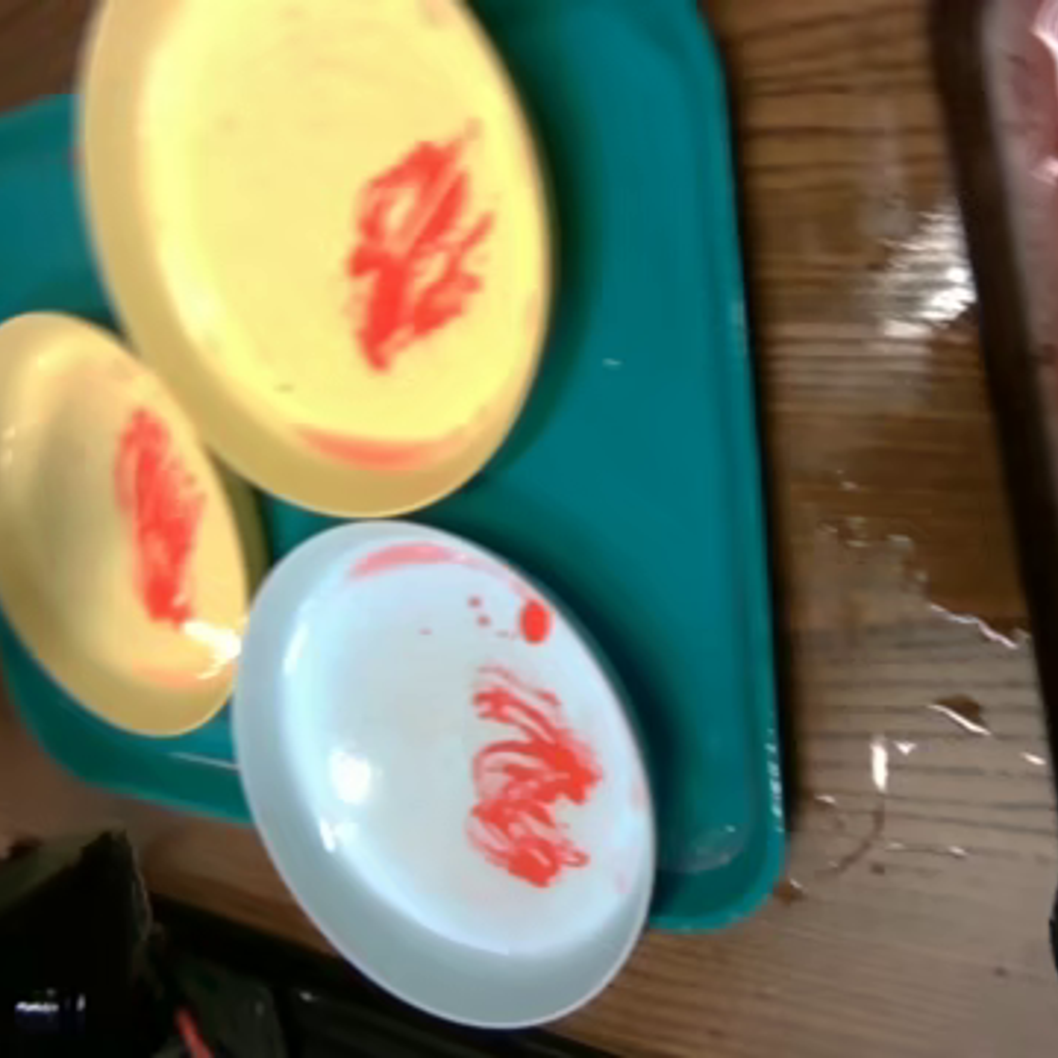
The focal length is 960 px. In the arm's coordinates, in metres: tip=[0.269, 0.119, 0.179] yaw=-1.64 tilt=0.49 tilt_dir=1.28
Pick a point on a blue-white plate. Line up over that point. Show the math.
Blue-white plate: pixel (398, 768)
Where the gripper would land: (926, 458)
Error right in the picture: about -0.183 m
Error up in the picture: about -0.146 m
Picture right, in the arm's axes = (cos(yaw), sin(yaw)) = (cos(-1.64), sin(-1.64)) = (-0.069, -0.998)
Picture up, in the arm's axes = (-sin(yaw), cos(yaw)) = (0.998, -0.069)
Move = error right * picture right + error up * picture up = -0.183 * (-0.069, -0.998) + (-0.146) * (0.998, -0.069) = (-0.133, 0.193) m
Goal = tip + move = (0.269, 0.119) + (-0.133, 0.193) = (0.136, 0.312) m
Length of the move = sqrt((-0.133)^2 + 0.193^2) = 0.234 m
Lined up before the move (within 0.02 m)? 0.234 >= 0.02, so no
